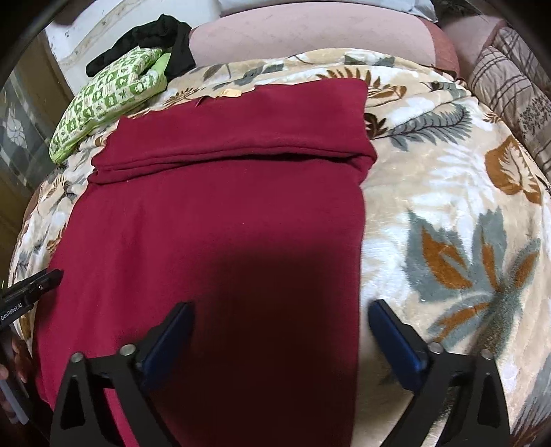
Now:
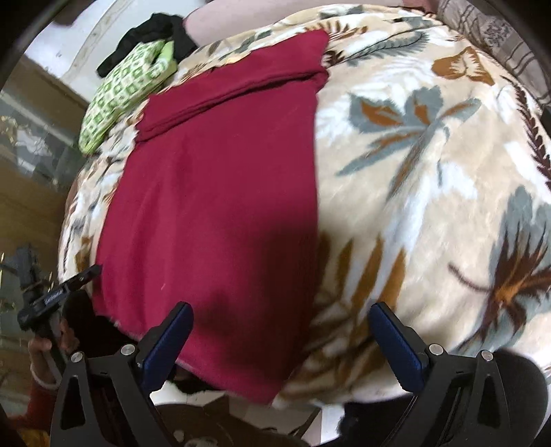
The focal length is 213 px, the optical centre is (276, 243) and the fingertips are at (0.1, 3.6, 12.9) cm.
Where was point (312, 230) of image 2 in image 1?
out of view
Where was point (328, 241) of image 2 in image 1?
out of view
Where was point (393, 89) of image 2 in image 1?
[458, 209]
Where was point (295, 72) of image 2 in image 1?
[326, 147]
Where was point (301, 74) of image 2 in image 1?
[336, 152]
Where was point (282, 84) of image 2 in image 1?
[304, 160]
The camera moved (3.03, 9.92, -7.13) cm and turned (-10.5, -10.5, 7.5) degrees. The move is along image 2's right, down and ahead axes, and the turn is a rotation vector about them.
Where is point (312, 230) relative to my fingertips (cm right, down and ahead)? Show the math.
In image 1: out of view, so can't triangulate
Depth by eye ≈ 14.1 cm
Right of the camera = (x - centre x) · depth / focal length = (312 - 276) · 14.1 / 213 = 2.4 cm
Down from the camera = (y - centre y) · depth / focal length = (230 - 243) · 14.1 / 213 = -0.9 cm
Offset = (right, down, depth) - fingertips = (2.4, -0.9, 14.1) - (0.1, 3.6, 12.9) = (2.3, -4.5, 1.2) cm
Between the fingers? no
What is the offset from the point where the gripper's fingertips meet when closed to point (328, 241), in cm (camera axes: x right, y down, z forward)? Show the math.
In image 1: out of view, so can't triangulate
Depth by eye ≈ 13.6 cm
Right of the camera = (x - centre x) · depth / focal length = (328 - 276) · 13.6 / 213 = 3.3 cm
Down from the camera = (y - centre y) · depth / focal length = (241 - 243) · 13.6 / 213 = -0.1 cm
Offset = (right, down, depth) - fingertips = (3.3, -0.1, 13.6) - (0.1, 3.6, 12.9) = (3.2, -3.7, 0.7) cm
Between the fingers? no
